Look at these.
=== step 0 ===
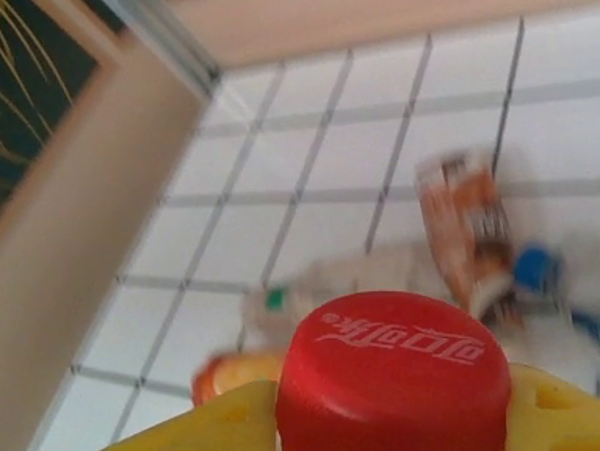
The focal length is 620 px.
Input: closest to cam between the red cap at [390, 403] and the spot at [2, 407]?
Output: The nearer one is the red cap at [390, 403].
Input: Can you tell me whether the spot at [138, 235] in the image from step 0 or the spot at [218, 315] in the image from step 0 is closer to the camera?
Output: The spot at [218, 315] in the image from step 0 is in front.
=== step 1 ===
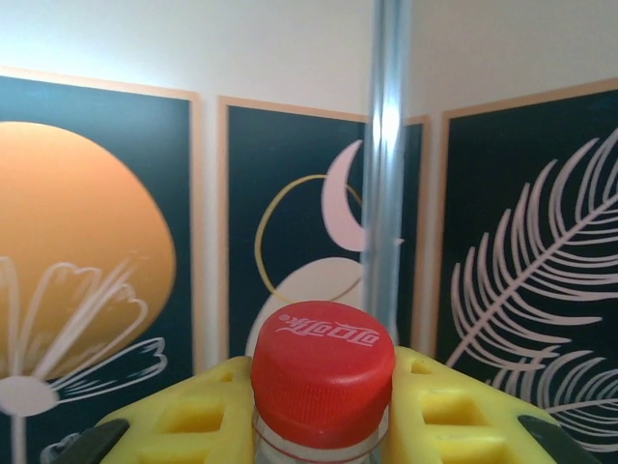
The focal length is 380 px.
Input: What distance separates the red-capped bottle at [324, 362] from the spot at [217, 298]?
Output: That's roughly 0.424 meters.
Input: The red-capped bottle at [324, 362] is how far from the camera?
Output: The camera is 0.073 meters from the red-capped bottle at [324, 362].
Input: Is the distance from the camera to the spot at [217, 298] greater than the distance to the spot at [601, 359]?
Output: yes
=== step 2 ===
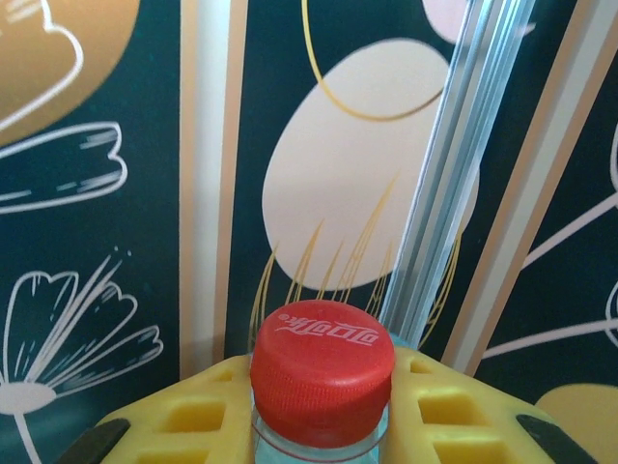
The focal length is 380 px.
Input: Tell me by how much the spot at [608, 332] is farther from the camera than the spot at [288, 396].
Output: 0.246 meters more distance.
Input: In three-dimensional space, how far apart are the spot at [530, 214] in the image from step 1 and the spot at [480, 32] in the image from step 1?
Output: Best guess: 0.216 meters.
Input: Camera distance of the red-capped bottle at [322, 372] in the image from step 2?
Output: 0.071 meters from the camera.
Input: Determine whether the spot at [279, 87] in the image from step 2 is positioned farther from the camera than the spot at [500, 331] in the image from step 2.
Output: no
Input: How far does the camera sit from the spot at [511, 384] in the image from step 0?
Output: 0.078 meters or so.
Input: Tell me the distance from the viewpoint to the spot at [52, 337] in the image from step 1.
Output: 0.392 meters, roughly.
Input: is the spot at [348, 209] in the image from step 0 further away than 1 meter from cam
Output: no
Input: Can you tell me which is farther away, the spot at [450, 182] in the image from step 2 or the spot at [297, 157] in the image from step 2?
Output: The spot at [450, 182] in the image from step 2 is further.
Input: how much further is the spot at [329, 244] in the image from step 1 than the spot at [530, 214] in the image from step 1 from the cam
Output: Depth difference is 0.155 meters.
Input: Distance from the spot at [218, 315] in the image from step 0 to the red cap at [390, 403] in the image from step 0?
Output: Roughly 0.526 meters in a straight line.
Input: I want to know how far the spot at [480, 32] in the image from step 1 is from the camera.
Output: Its depth is about 0.433 meters.
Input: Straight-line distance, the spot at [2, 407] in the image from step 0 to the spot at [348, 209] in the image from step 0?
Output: Roughly 0.410 meters.
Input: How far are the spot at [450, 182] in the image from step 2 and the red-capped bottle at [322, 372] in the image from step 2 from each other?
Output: Straight line: 0.370 meters.
